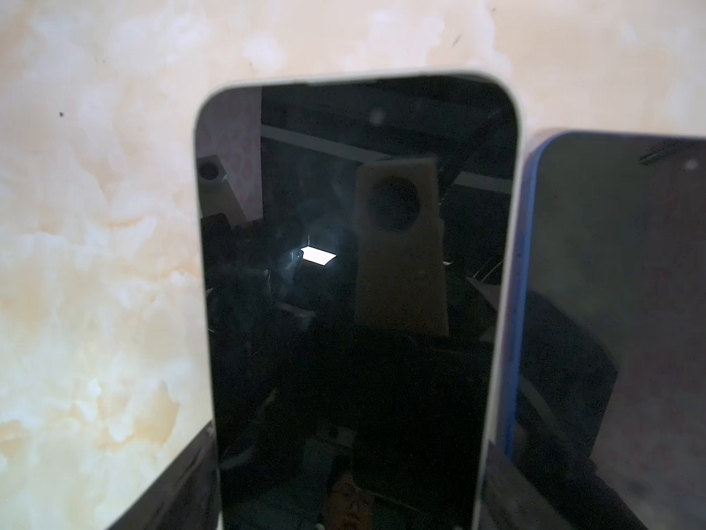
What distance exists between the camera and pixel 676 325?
0.311 feet

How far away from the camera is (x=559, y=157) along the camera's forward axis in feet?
0.315

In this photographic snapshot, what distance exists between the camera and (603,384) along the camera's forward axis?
3.75 inches

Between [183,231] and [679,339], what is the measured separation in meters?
0.165

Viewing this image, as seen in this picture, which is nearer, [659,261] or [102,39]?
[659,261]

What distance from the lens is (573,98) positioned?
0.349 ft

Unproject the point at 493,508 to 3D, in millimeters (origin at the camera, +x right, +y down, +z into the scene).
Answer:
(33, 54, 72)

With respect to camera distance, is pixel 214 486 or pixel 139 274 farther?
pixel 139 274

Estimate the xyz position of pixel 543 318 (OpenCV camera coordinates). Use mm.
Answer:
(58, 15, 95)

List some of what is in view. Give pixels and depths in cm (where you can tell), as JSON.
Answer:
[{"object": "blue-edged phone", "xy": [648, 321], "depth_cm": 9.6}, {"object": "white-edged phone", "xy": [350, 298]}]

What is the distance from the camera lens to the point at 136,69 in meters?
0.114

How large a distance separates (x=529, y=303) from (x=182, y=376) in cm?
12.0

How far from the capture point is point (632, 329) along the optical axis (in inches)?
3.77

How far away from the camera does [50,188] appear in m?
0.113

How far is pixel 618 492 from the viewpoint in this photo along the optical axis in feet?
0.309

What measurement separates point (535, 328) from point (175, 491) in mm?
105

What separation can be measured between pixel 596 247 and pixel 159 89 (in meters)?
0.164
